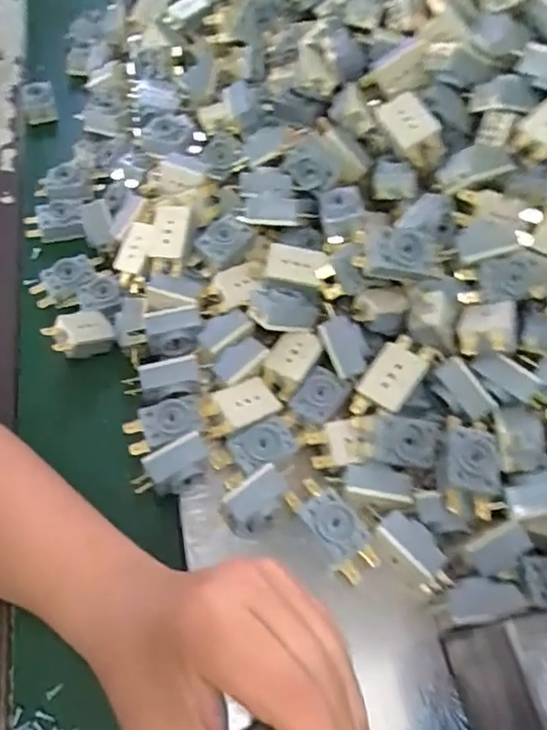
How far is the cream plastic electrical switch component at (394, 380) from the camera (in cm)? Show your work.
Edge pixels: (408, 337), (355, 414)
True span ≈ 5.7 cm
Apparent span = √((408 − 355)² + (414 − 337)²) = 93 px
Focal length ≈ 600 px
Distance from the camera = focal length × true span ÷ apparent span = 600 × 5.7 ÷ 93 = 36.8 cm
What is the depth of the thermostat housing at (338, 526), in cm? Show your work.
Edge pixels: (306, 479), (366, 567)
True span ≈ 6.0 cm
Apparent span = √((366 − 306)² + (567 − 479)²) = 107 px
Distance from the camera = focal length × true span ÷ apparent span = 600 × 6.0 ÷ 107 = 33.6 cm
